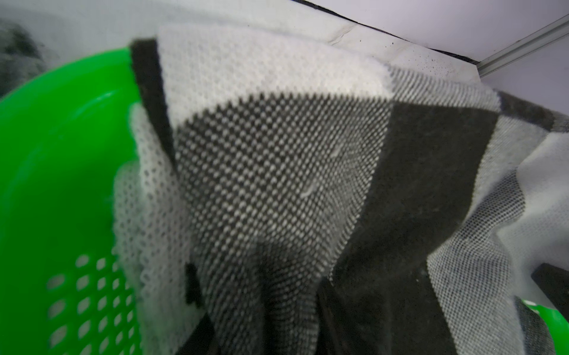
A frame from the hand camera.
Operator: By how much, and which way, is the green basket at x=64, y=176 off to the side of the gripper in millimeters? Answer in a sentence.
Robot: The side offset from the fingertips to the green basket at x=64, y=176 works out to 73 mm left.
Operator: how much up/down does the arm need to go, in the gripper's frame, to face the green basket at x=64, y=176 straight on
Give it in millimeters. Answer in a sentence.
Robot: In the tool frame, the up-or-down offset from the tool line to the green basket at x=64, y=176 is 58 mm up.
